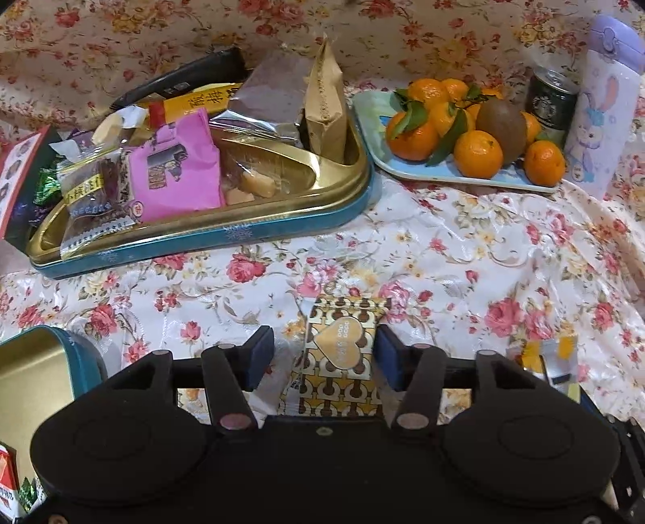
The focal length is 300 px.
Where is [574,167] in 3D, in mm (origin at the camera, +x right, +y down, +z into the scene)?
(247, -94, 211)

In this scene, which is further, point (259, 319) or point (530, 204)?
point (530, 204)

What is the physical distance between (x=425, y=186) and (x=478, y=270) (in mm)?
73

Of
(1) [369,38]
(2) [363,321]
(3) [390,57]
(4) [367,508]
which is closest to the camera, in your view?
(4) [367,508]

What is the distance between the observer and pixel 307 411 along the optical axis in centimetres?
13.5

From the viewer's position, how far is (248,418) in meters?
0.061

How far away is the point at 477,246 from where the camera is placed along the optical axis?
18.8 centimetres

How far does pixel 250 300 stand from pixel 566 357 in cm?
19.9

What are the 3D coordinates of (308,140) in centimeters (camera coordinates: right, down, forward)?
(-1.2, -8.7, 20.1)

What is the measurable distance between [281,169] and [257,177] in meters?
0.017

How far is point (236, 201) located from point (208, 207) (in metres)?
0.019

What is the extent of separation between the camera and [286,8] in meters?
0.191

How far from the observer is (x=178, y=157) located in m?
0.176

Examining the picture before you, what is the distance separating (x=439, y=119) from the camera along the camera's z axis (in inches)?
8.05

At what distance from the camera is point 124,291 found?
0.575 feet

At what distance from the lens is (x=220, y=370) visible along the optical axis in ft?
0.261

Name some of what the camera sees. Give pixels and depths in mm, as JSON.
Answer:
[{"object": "floral cloth", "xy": [444, 250], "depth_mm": 190}, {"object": "gold-and-brown heart-print snack packet", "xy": [342, 363], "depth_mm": 142}]

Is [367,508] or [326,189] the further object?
[326,189]
